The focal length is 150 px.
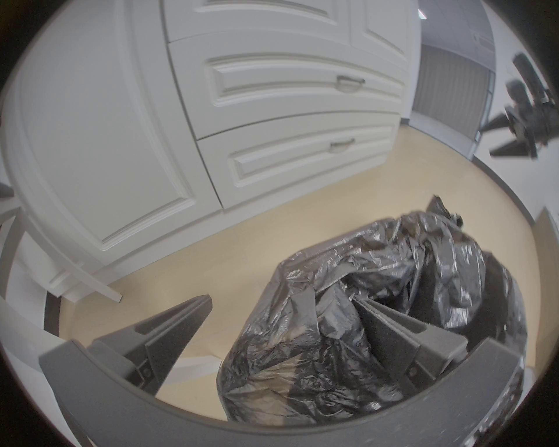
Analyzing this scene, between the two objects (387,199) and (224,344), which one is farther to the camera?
(387,199)

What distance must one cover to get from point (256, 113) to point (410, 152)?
1.122m

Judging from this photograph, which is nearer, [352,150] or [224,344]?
[224,344]

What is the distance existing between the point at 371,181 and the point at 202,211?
62.5 centimetres

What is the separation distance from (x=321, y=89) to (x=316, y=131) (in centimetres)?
10.6

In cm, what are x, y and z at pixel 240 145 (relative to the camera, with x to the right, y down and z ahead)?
(-8.2, -16.4, 29.1)

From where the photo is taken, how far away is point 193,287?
1.076 ft

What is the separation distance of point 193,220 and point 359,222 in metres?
0.464

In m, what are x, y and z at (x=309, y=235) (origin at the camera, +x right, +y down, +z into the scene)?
(0.083, 0.032, 0.407)

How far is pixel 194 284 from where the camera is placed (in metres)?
0.332

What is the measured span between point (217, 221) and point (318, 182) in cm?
35.1

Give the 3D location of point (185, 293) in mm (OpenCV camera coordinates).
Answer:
(-231, 172, 317)

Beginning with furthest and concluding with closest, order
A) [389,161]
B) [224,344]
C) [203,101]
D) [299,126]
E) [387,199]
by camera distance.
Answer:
[389,161]
[387,199]
[299,126]
[224,344]
[203,101]

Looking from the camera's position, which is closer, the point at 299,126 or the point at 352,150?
the point at 299,126

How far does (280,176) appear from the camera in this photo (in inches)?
15.70

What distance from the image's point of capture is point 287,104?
270mm

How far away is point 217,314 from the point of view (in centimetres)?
28.7

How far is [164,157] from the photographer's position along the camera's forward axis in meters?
0.226

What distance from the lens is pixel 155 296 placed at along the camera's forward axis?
306 millimetres

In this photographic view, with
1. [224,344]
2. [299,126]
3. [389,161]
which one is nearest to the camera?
[224,344]

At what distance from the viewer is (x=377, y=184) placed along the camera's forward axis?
540 mm

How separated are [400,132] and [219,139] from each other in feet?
5.664

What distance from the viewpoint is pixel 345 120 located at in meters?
0.364
